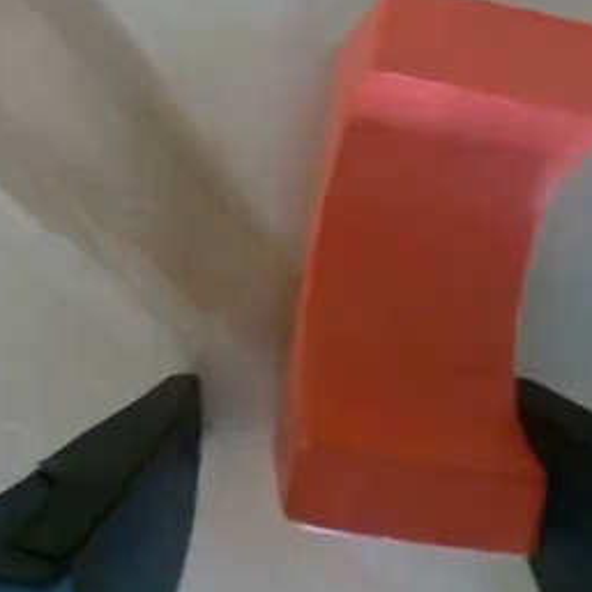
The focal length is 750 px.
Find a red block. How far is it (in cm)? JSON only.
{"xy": [438, 279], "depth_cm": 9.6}
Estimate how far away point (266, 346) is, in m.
0.111
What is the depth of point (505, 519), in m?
0.087
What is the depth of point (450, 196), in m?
0.094
